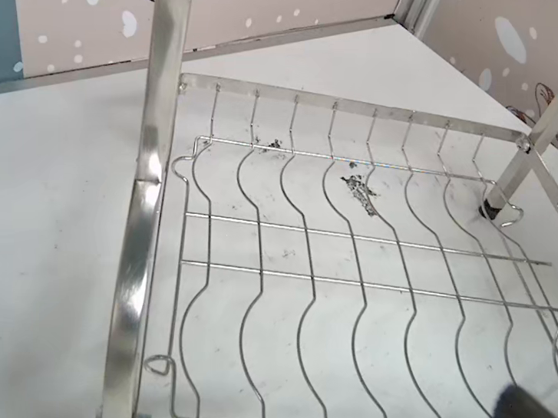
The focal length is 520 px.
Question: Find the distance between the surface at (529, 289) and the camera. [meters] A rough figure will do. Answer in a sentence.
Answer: The surface at (529, 289) sits 0.47 meters from the camera.

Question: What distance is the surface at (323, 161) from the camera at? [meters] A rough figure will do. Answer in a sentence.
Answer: Measured from the camera, the surface at (323, 161) is 0.50 meters away.

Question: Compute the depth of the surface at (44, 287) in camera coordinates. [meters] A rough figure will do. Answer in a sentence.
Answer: Judging by eye, the surface at (44, 287) is 0.34 meters from the camera.

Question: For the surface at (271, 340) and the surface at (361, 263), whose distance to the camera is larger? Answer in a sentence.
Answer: Of the surface at (271, 340) and the surface at (361, 263), the more distant from the viewpoint is the surface at (361, 263).

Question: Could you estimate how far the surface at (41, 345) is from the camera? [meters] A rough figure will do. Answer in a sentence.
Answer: From the lens, the surface at (41, 345) is about 0.32 meters away.

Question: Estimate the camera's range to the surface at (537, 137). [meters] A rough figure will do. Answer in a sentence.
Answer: The camera's distance to the surface at (537, 137) comes out to 0.45 meters.

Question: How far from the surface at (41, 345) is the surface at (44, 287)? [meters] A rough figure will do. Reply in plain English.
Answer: Straight-line distance, the surface at (44, 287) to the surface at (41, 345): 0.04 meters.

